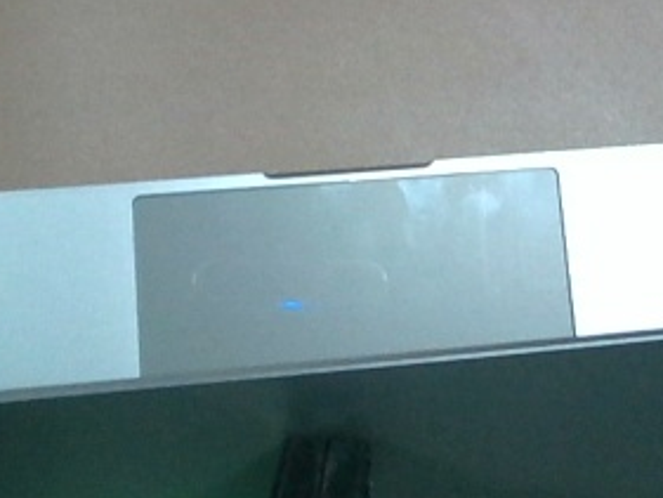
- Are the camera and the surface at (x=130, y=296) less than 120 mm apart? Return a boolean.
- False
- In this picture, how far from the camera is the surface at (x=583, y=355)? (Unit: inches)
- 5.9 in.
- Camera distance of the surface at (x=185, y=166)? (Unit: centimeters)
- 29.5 cm.
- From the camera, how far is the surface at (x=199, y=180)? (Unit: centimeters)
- 28.9 cm.
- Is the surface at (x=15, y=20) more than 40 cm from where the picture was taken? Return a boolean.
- False
